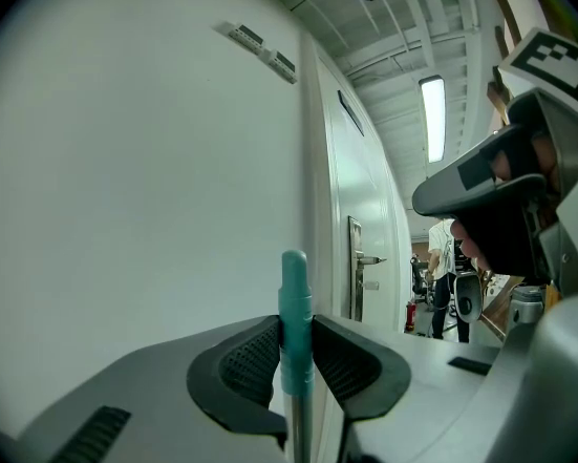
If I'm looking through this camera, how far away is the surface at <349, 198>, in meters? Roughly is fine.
0.47 m

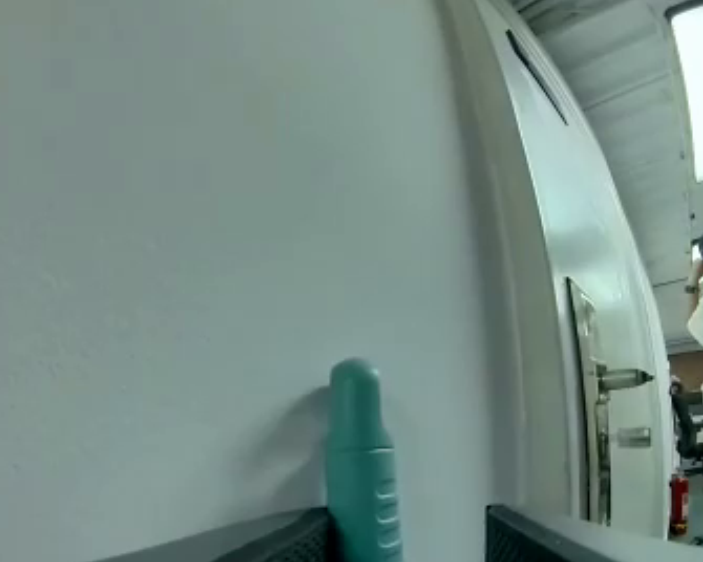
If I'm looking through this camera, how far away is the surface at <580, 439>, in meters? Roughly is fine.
0.25 m

